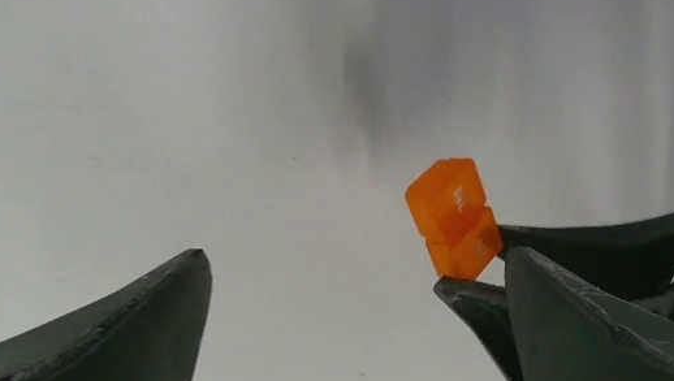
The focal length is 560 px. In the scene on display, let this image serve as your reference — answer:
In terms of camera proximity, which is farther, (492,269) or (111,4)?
(492,269)

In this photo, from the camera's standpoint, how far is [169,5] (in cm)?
26.2

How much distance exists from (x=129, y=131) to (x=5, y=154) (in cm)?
4.9

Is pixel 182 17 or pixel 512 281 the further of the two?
pixel 182 17

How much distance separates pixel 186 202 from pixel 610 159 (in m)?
0.381

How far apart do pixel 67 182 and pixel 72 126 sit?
0.024 metres

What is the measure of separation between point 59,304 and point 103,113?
84 millimetres

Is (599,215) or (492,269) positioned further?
(599,215)

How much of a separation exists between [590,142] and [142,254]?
1.225ft

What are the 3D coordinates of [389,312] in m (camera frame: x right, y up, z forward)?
(0.033, -0.075, 0.345)

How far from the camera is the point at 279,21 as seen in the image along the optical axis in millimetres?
295

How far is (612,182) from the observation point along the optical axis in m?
0.487

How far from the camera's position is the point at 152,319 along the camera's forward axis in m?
0.111

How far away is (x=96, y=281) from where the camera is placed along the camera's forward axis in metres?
0.249

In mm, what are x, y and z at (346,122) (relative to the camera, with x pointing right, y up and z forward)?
(6, 39, 322)

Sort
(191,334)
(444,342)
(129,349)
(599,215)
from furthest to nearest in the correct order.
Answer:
(599,215)
(444,342)
(191,334)
(129,349)

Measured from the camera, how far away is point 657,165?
534mm

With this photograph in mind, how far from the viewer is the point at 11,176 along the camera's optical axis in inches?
9.03

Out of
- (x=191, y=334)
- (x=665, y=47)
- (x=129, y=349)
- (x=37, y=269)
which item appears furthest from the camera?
(x=665, y=47)

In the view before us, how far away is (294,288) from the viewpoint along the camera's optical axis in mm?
306

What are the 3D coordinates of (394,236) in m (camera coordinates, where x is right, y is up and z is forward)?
(0.036, -0.028, 0.346)

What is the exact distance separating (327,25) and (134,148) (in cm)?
12.6

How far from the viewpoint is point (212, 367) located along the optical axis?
282mm
